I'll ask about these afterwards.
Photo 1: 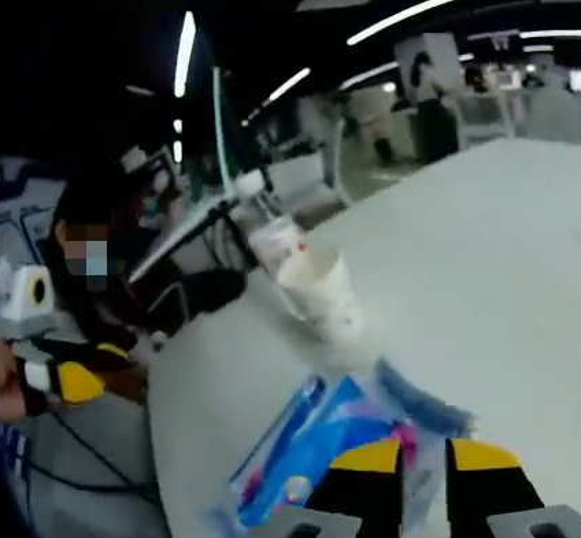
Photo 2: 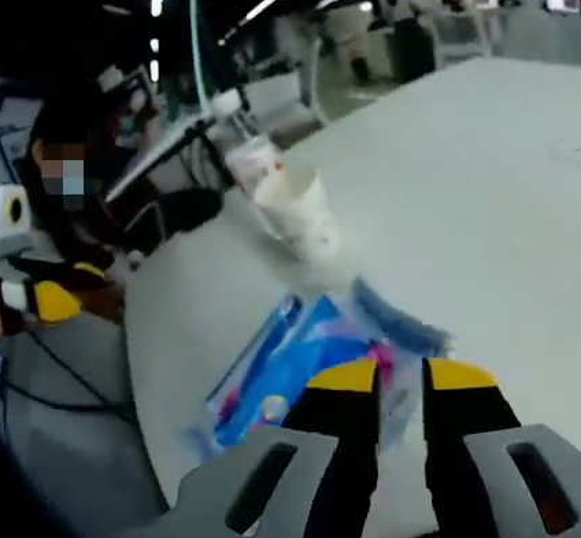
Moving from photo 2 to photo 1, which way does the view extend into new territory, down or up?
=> up
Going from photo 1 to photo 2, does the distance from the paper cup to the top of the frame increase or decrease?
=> decrease
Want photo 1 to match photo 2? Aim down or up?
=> down
